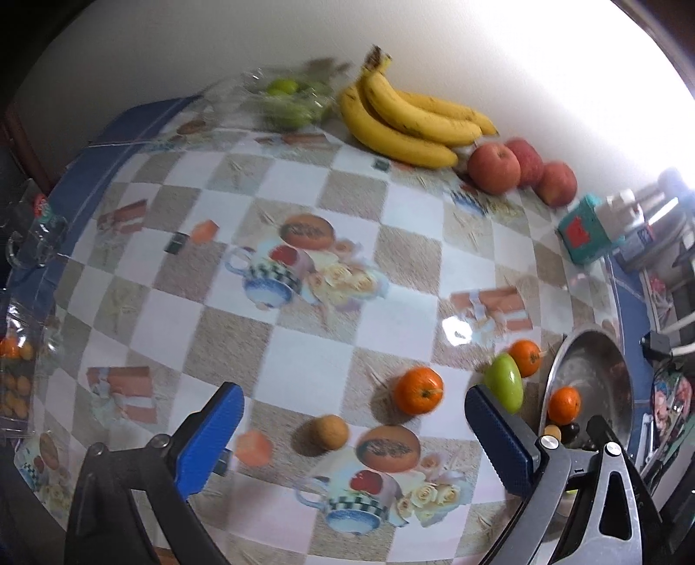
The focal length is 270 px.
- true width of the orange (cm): 3.8
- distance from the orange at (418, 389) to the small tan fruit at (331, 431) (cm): 6.6
